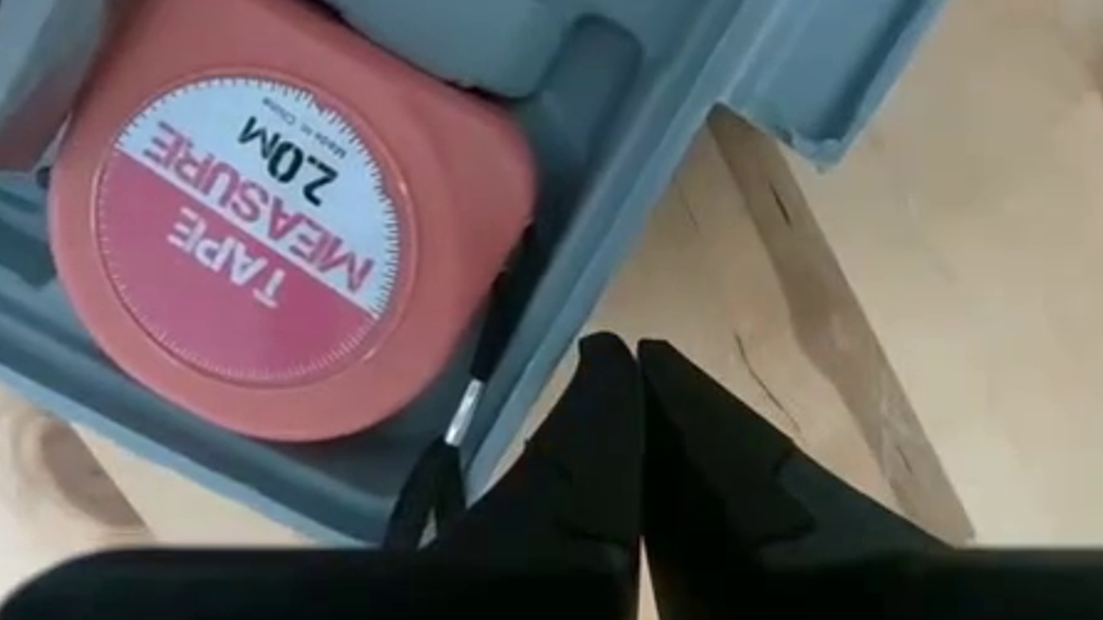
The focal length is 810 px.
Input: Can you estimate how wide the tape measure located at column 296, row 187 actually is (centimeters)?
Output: 6.1 centimeters
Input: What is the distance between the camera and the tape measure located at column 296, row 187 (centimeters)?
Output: 11.0 centimeters
